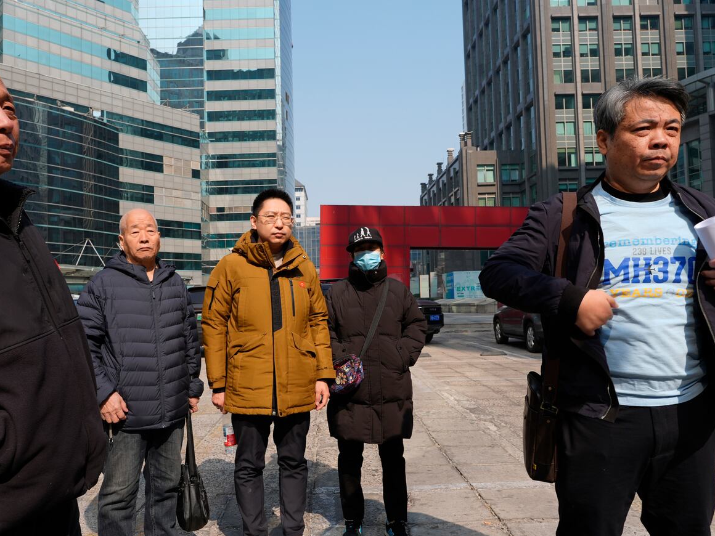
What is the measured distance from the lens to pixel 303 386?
10.5 feet

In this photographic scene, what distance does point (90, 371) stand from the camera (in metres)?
1.67

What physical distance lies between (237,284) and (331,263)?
75.9ft

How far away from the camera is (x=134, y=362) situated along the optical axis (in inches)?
116

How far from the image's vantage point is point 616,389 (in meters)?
1.91

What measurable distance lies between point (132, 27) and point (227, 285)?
85.0 metres

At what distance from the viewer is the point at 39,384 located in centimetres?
137

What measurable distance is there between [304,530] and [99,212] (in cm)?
6339

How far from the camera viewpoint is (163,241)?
67.6 metres

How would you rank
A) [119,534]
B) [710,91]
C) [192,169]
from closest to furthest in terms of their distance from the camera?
[119,534]
[710,91]
[192,169]

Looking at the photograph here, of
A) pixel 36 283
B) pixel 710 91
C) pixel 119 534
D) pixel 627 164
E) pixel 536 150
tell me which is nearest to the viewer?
pixel 36 283

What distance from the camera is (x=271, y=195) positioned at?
336cm

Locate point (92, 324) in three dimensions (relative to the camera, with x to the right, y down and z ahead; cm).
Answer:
(-144, 31, 296)

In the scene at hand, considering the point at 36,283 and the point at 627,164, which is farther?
the point at 627,164

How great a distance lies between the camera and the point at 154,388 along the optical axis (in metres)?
2.96

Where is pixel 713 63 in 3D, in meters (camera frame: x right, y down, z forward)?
(31.00, -17.88, 51.47)

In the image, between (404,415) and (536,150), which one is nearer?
(404,415)

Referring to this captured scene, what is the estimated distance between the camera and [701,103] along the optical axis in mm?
43900

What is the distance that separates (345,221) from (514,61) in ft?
135

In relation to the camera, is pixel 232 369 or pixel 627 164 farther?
pixel 232 369

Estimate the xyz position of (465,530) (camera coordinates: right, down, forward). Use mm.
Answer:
(665, 1636, 3505)

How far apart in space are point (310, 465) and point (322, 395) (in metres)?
2.10

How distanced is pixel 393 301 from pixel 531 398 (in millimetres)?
1604
